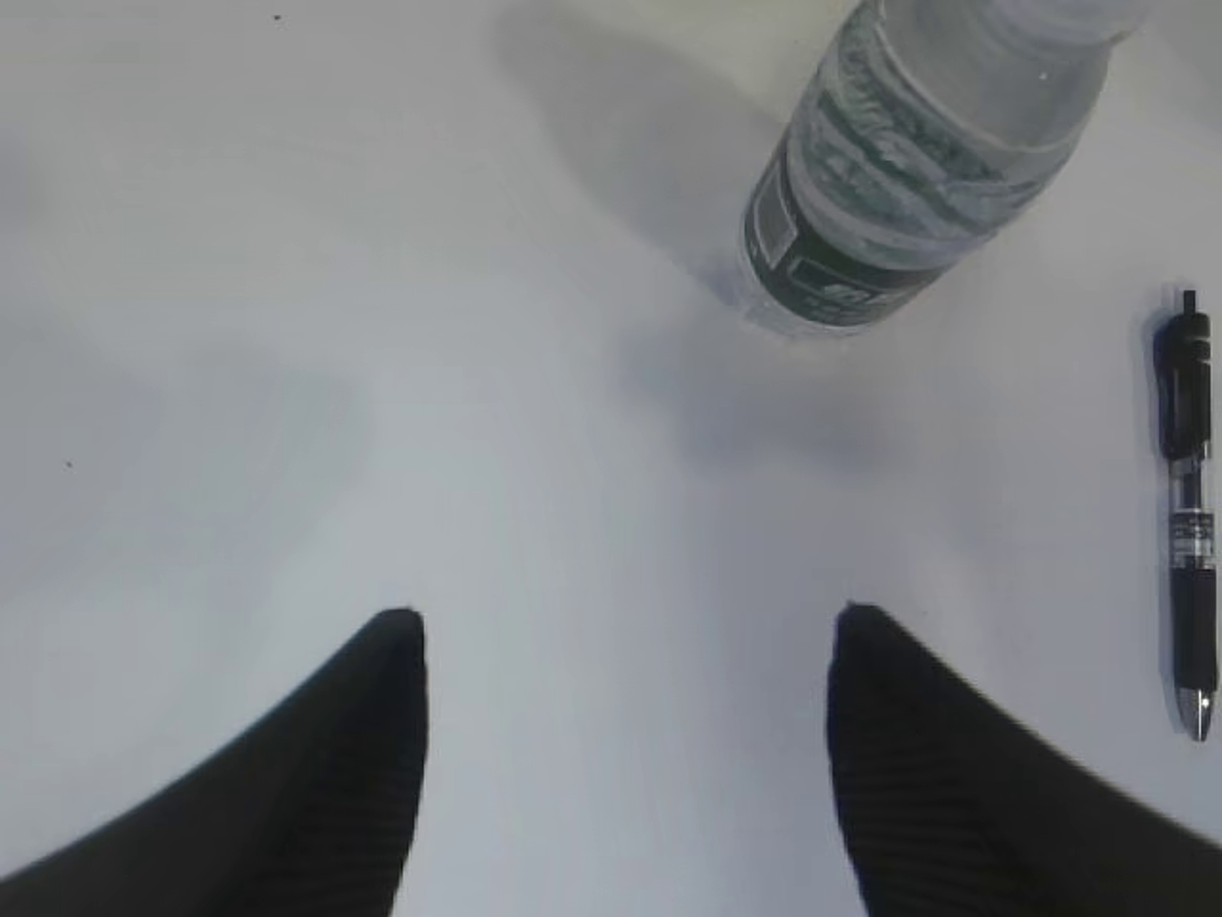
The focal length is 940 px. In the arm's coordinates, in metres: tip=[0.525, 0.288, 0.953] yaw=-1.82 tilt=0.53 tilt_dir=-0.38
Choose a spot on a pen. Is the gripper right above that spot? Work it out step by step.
Pen: pixel (1180, 344)
Spot straight below the gripper: (577, 616)
Error right in the image ≈ 0.191 m
Error up in the image ≈ 0.087 m
Image right, in the arm's axes = (cos(yaw), sin(yaw)) = (cos(-1.82), sin(-1.82)) = (-0.247, -0.969)
Image up, in the arm's axes = (-sin(yaw), cos(yaw)) = (0.969, -0.247)
Move = error right × image right + error up × image up = 0.191 × (-0.247, -0.969) + 0.087 × (0.969, -0.247) = (0.037, -0.207) m
New position = tip + move = (0.525, 0.288) + (0.037, -0.207) = (0.562, 0.081) m
Distance to move = √(0.037² + (-0.207)²) = 0.210 m
Lined up (within 0.02 m)? 0.210 ≥ 0.02, so no
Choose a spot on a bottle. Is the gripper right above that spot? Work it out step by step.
Bottle: pixel (944, 109)
Spot straight below the gripper: (577, 616)
Error right in the image ≈ 0.063 m
Error up in the image ≈ 0.101 m
Image right, in the arm's axes = (cos(yaw), sin(yaw)) = (cos(-1.82), sin(-1.82)) = (-0.247, -0.969)
Image up, in the arm's axes = (-sin(yaw), cos(yaw)) = (0.969, -0.247)
Move = error right × image right + error up × image up = 0.063 × (-0.247, -0.969) + 0.101 × (0.969, -0.247) = (0.082, -0.086) m
New position = tip + move = (0.525, 0.288) + (0.082, -0.086) = (0.607, 0.202) m
Distance to move = √(0.082² + (-0.086)²) = 0.119 m
Lined up (within 0.02 m)? 0.119 ≥ 0.02, so no
